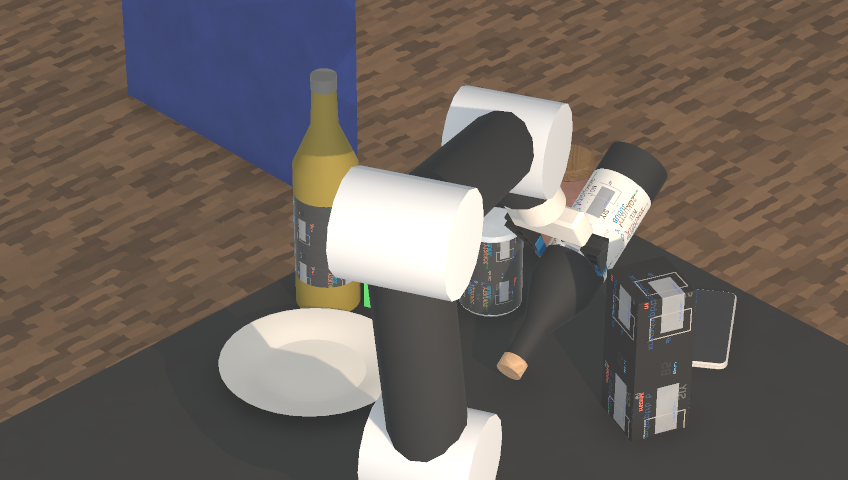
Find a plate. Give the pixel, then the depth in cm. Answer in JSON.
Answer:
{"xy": [304, 362], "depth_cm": 307.3}

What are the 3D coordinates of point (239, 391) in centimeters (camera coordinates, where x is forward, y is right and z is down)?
(300.6, -20.5, 16.8)

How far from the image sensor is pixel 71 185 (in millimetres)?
4909

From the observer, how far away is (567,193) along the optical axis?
125.46 inches

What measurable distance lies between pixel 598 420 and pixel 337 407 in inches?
11.36

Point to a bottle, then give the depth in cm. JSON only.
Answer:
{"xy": [317, 196], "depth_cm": 307.1}

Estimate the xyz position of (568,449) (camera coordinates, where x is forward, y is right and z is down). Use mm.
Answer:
(2943, 157, 228)

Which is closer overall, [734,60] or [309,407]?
[309,407]

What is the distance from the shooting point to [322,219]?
10.127ft

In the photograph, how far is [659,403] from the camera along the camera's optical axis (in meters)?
2.941

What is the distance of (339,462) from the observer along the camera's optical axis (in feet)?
9.590

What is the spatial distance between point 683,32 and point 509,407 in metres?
2.505

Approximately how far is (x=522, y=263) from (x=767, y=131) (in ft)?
6.596

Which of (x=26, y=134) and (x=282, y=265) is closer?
(x=282, y=265)

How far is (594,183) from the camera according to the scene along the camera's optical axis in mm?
3081

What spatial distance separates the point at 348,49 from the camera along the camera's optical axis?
4.693 m

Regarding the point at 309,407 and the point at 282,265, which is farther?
the point at 282,265

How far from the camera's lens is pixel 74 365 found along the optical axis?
4.435m

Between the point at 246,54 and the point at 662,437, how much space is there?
6.711ft
